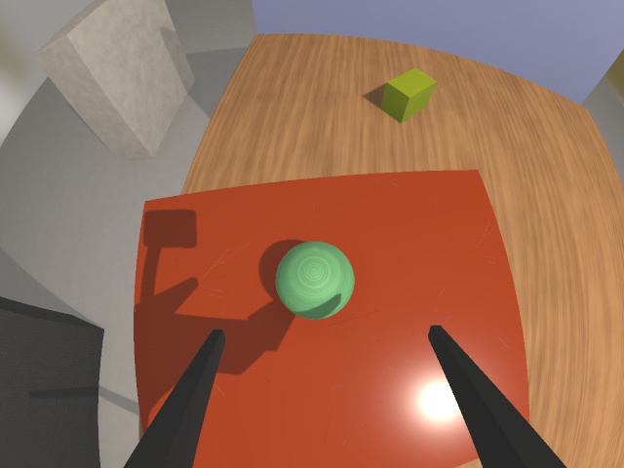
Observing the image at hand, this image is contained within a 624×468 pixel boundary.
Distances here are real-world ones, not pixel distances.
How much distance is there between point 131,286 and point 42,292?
858 millimetres

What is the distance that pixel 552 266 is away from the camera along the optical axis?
255mm

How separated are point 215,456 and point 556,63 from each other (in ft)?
2.991

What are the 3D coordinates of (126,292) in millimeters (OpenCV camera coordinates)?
(-937, 290, 1133)

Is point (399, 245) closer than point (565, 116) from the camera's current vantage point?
Yes

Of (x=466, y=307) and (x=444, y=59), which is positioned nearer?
(x=466, y=307)

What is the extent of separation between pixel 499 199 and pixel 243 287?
1.069 feet

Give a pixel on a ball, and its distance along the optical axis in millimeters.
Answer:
(315, 280), 197 millimeters

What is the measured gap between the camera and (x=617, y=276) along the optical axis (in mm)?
238

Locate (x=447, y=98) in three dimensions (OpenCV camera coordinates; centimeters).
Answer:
(21.2, -21.4, 35.7)

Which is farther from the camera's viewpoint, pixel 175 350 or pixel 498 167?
pixel 498 167

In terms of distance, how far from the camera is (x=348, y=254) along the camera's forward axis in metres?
0.271

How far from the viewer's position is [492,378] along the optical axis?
21.5 centimetres

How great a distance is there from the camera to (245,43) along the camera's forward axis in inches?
72.56

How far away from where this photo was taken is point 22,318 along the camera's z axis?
1.863ft

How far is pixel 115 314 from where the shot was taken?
1091mm

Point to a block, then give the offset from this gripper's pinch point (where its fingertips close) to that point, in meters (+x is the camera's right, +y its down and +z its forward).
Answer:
[408, 95], offset (0.109, -0.218, 0.171)

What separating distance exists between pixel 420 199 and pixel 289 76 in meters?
0.275

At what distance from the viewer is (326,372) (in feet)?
0.756
